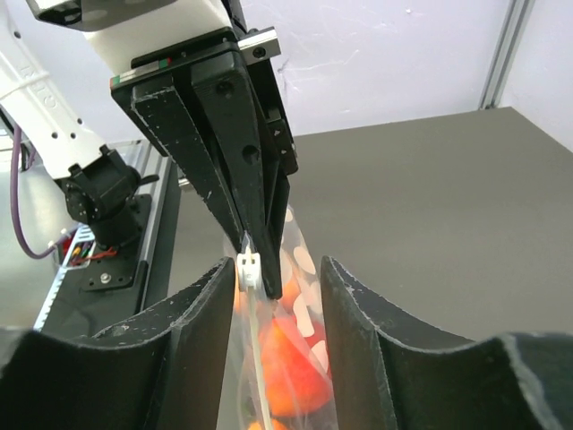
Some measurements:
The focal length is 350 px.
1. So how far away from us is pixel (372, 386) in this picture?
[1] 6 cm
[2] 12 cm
1
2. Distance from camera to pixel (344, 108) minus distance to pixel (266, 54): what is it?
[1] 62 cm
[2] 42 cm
1
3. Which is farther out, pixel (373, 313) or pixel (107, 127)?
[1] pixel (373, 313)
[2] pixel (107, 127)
2
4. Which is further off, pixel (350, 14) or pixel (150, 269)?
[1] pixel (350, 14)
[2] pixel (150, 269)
1
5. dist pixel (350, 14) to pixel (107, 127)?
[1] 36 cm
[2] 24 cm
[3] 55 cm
3
